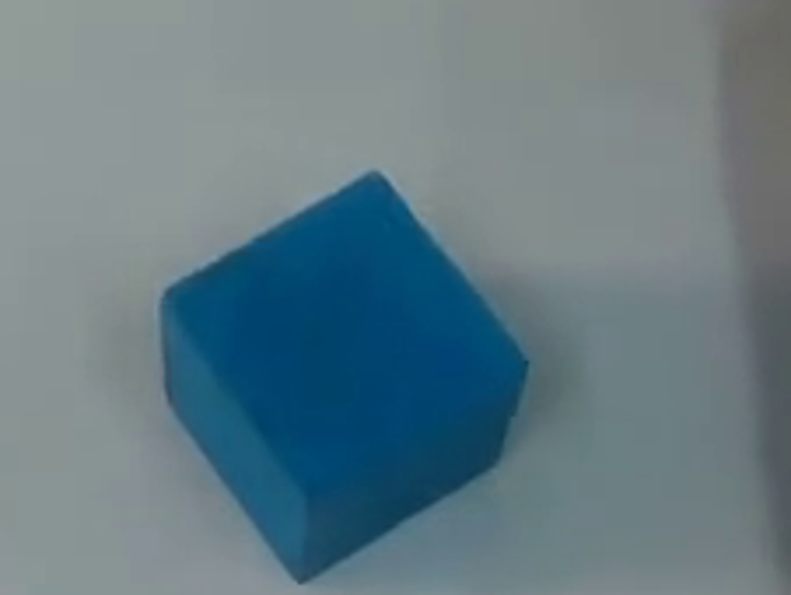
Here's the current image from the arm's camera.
Could you tell me the width of the blue cube at [344, 379]?
=> I'd put it at 6.0 cm.
Distance of the blue cube at [344, 379] from the lens?
=> Roughly 38.3 cm from the viewpoint.
